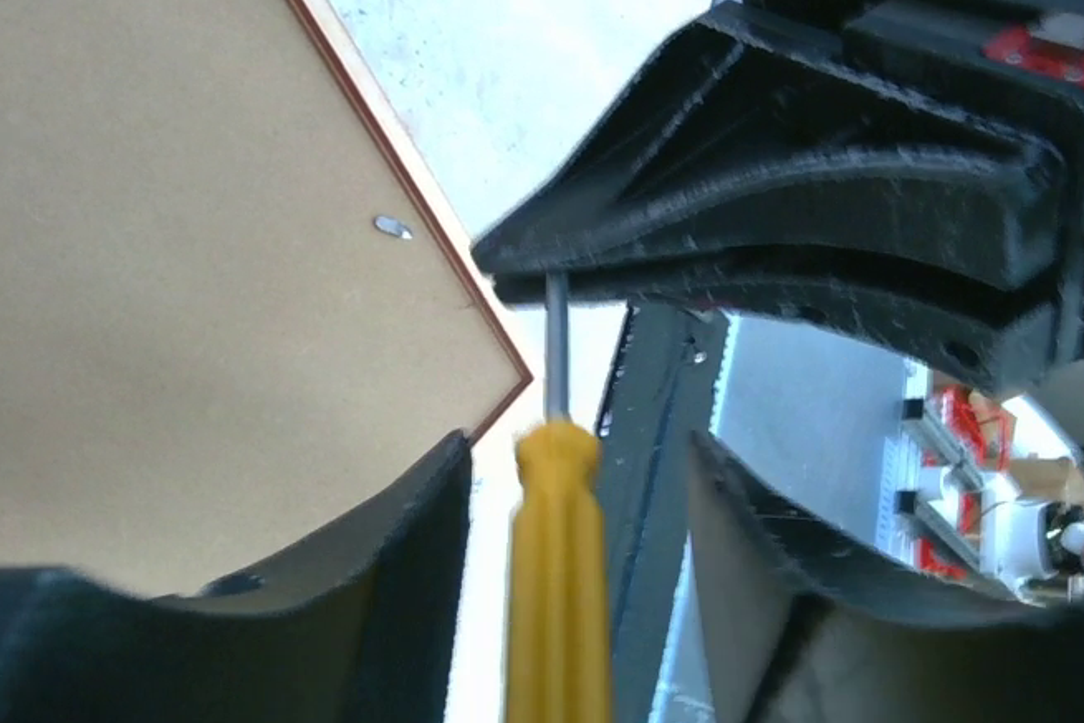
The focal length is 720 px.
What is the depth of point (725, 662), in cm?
10.3
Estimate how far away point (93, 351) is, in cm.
27.7
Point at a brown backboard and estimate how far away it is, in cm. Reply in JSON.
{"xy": [176, 358], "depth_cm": 29.8}
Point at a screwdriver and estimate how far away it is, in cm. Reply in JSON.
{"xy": [556, 654], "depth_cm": 10.6}
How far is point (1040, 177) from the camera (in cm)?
10.6
